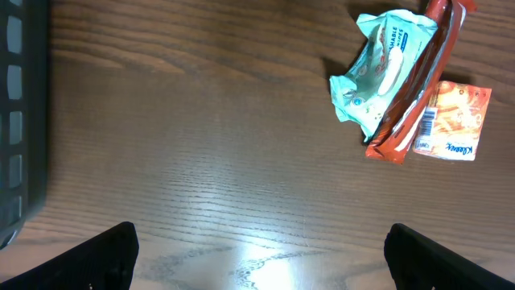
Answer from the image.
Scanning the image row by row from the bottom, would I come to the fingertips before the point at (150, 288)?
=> No.
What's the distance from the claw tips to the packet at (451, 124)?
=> Right now, the packet at (451, 124) is 25.0 centimetres from the gripper tips.
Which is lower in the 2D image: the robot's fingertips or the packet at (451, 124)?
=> In the 2D image, the robot's fingertips appear lower than the packet at (451, 124).
